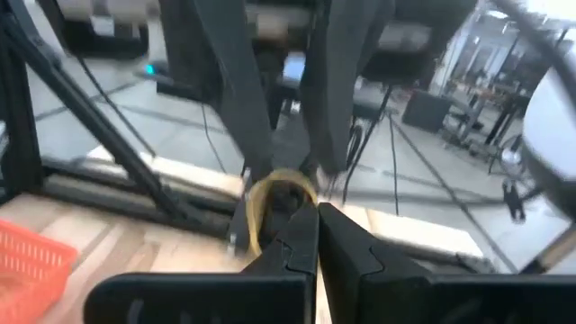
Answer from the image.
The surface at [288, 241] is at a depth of 7.3cm.
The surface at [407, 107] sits 396.1cm from the camera.
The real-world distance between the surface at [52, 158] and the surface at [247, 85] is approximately 49.9cm.
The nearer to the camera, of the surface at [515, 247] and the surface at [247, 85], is the surface at [247, 85].
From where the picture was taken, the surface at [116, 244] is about 37.6cm away.
